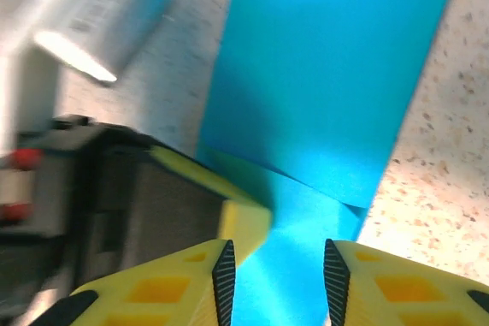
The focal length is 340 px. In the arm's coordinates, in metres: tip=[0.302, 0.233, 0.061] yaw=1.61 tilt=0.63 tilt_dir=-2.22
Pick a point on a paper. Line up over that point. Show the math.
Paper: pixel (331, 25)
Going straight down, the gripper lands at: (344, 203)
Gap right in the picture ≈ -0.005 m
Gap up in the picture ≈ 0.074 m
Picture right, in the arm's axes = (cos(yaw), sin(yaw)) = (cos(1.61), sin(1.61)) = (-0.039, 0.999)
Picture up, in the arm's axes = (-sin(yaw), cos(yaw)) = (-0.999, -0.039)
Move = gap right × picture right + gap up × picture up = -0.005 × (-0.039, 0.999) + 0.074 × (-0.999, -0.039) = (-0.074, -0.008) m
Goal = tip + move = (0.302, 0.233) + (-0.074, -0.008) = (0.228, 0.225) m
Distance to move = √((-0.074)² + (-0.008)²) = 0.074 m
Lined up already (within 0.02 m)? 0.074 ≥ 0.02, so no
